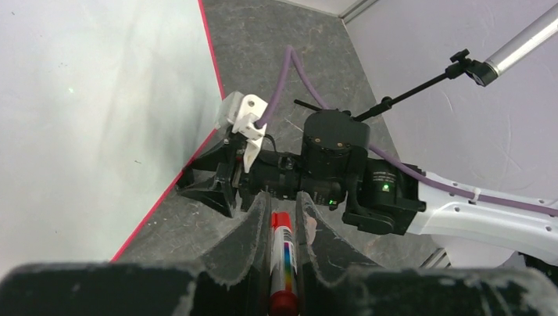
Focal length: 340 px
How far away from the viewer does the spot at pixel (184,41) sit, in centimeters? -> 40.4
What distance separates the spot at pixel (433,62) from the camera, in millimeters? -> 857
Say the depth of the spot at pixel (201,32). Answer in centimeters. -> 43.0
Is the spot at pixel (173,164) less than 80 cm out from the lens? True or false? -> True
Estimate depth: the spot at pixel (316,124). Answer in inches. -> 13.4
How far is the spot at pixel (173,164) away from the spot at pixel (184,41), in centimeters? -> 14.9
